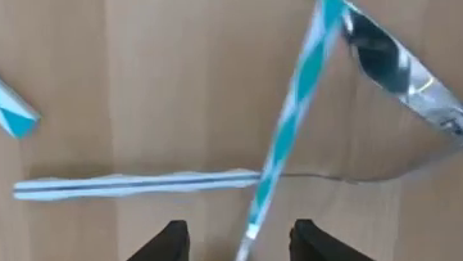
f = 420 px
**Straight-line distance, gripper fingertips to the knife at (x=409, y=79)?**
12.4 centimetres

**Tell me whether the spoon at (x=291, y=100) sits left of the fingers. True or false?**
false

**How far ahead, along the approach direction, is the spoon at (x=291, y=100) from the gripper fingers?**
7.1 centimetres

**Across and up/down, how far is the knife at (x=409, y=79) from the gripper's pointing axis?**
right 8.3 centimetres / up 2.8 centimetres

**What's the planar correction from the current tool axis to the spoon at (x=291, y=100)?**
right 2.8 centimetres / up 2.2 centimetres

